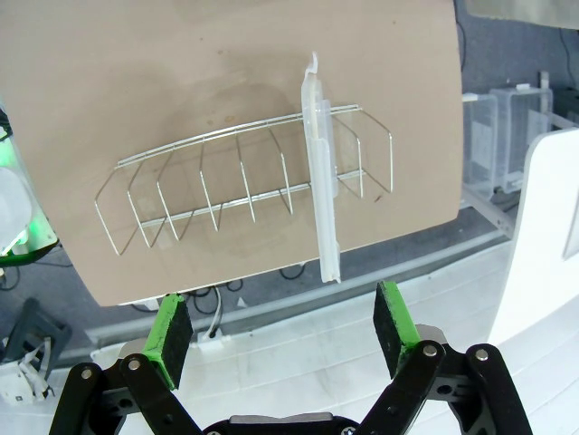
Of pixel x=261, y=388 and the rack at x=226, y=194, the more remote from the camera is pixel x=261, y=388.
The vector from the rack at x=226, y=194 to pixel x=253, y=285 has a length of 1.25 metres.
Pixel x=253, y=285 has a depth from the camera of 1.60 metres.
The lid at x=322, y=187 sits 0.24 metres from the camera.
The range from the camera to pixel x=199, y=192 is 0.39 metres.
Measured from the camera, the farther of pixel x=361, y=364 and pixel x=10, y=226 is pixel x=361, y=364.
